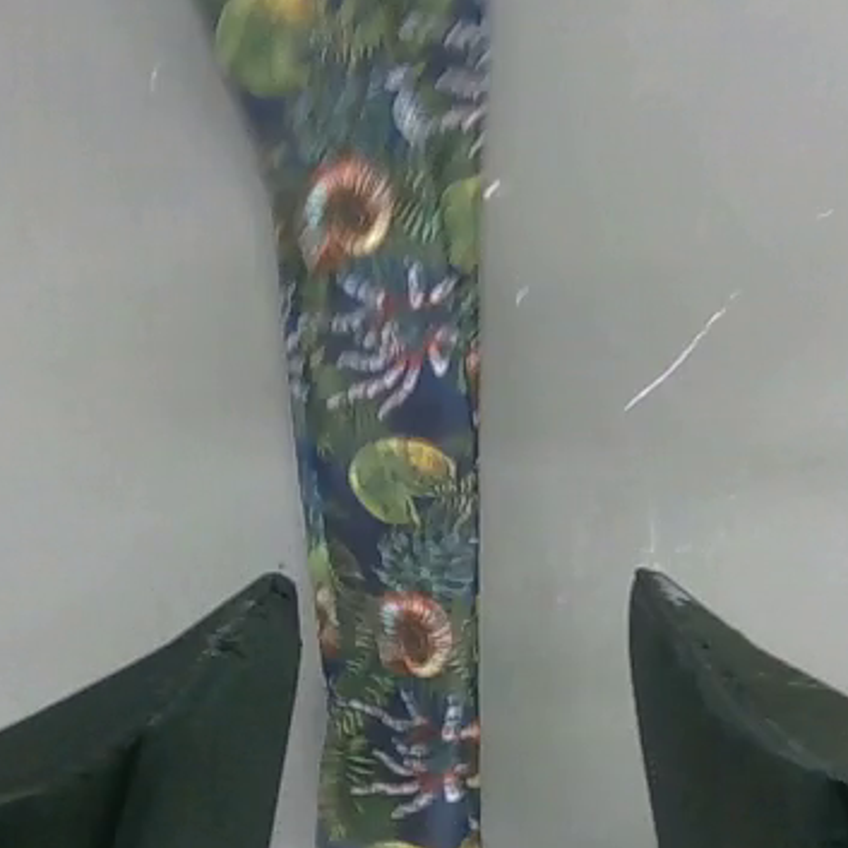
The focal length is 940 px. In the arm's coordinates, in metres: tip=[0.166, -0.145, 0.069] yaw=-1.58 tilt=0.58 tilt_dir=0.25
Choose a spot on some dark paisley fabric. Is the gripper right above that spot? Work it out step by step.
Dark paisley fabric: pixel (342, 6)
Where the gripper would land: (508, 483)
Error right in the picture ≈ -0.030 m
Error up in the picture ≈ 0.094 m
Picture right, in the arm's axes = (cos(yaw), sin(yaw)) = (cos(-1.58), sin(-1.58)) = (-0.009, -1.000)
Picture up, in the arm's axes = (-sin(yaw), cos(yaw)) = (1.000, -0.009)
Move = error right · picture right + error up · picture up = -0.030 · (-0.009, -1.000) + 0.094 · (1.000, -0.009) = (0.094, 0.029) m
Target = tip + move = (0.166, -0.145) + (0.094, 0.029) = (0.260, -0.116) m
Length of the move = √(0.094² + 0.029²) = 0.098 m
Lined up (within 0.02 m)? 0.098 ≥ 0.02, so no
